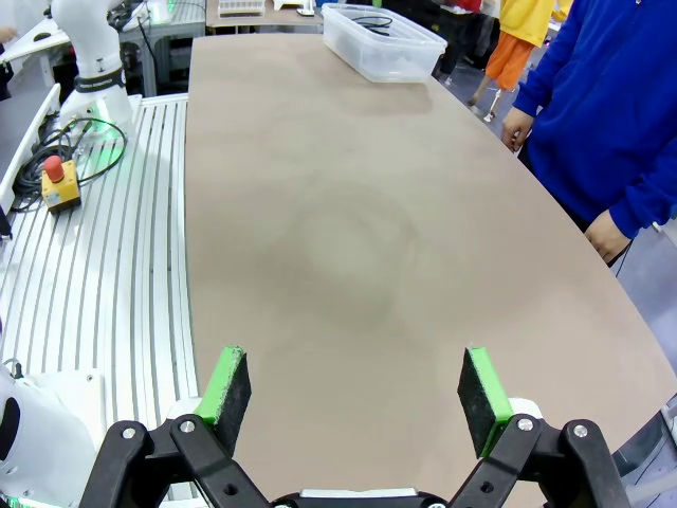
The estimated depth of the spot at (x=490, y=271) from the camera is 46.2 cm.
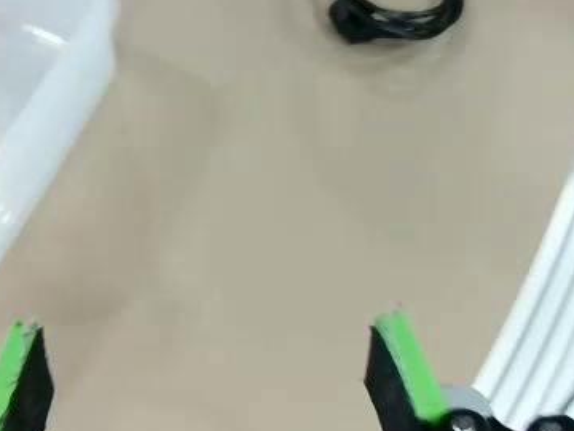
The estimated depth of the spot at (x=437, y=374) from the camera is 43.0 cm.
